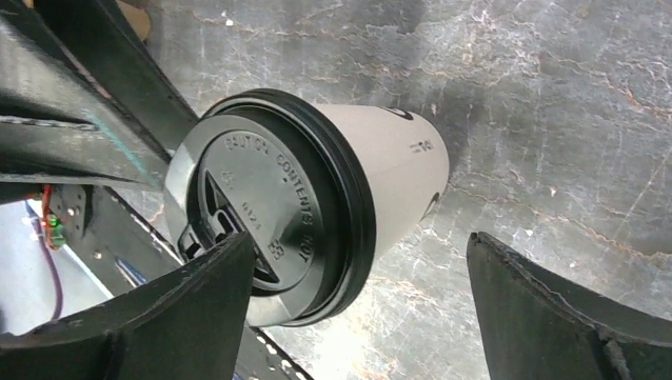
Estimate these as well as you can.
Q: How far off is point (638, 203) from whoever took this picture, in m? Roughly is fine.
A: roughly 0.19 m
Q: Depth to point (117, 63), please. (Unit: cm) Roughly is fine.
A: roughly 20 cm
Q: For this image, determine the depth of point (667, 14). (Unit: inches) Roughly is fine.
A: roughly 7 in
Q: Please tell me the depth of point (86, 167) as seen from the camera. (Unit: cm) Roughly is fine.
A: roughly 18 cm
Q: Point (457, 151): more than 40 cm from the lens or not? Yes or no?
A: no
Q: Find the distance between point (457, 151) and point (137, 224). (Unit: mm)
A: roughly 334 mm
